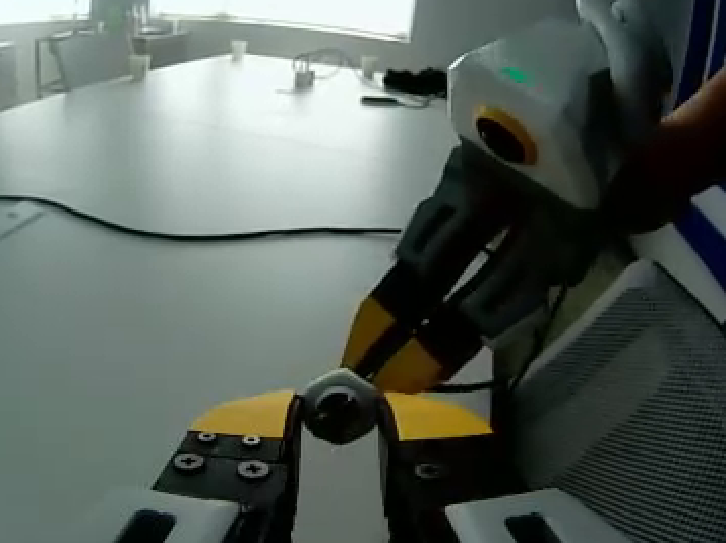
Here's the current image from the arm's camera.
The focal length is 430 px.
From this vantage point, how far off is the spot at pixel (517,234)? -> Maybe 7.3in.
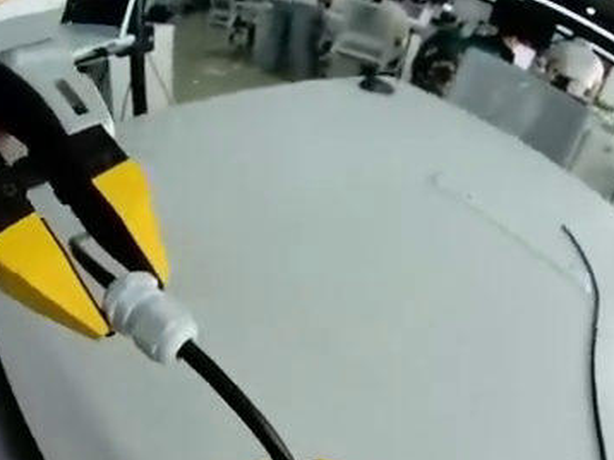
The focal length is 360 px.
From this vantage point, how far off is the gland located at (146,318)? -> Maybe 3.9in.
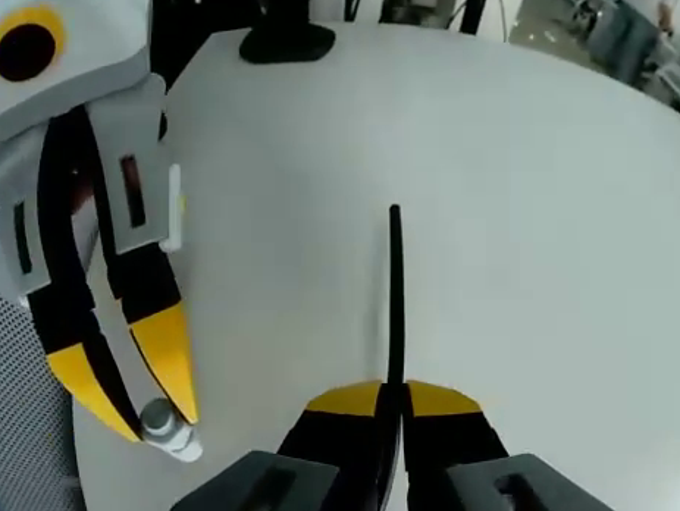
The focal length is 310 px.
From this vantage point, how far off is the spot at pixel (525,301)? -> Maybe 6.0in.
